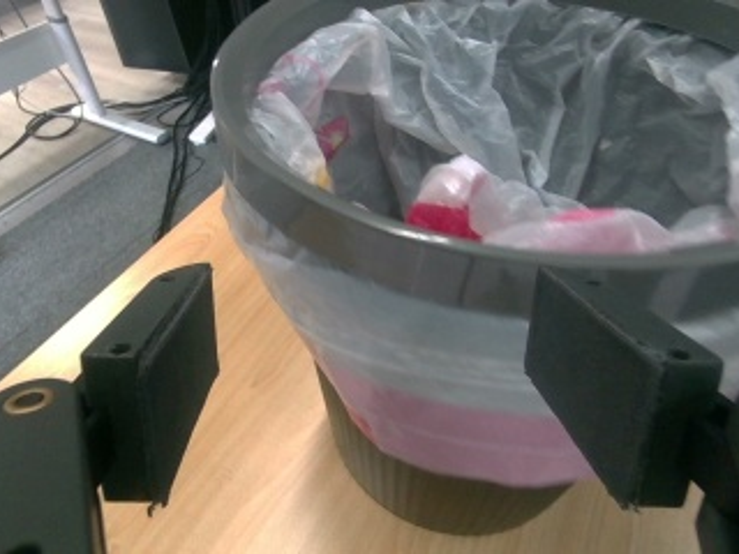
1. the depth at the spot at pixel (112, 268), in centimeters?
Approx. 135.6 centimeters.
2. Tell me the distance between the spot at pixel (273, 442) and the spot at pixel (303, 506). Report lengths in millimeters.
Approx. 57 millimeters.
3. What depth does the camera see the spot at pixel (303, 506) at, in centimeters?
Approx. 36.5 centimeters.
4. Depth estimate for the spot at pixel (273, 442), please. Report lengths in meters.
Approx. 0.398 meters.
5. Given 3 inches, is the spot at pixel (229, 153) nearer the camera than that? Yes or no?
No.
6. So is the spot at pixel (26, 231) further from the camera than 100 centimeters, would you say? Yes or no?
Yes.
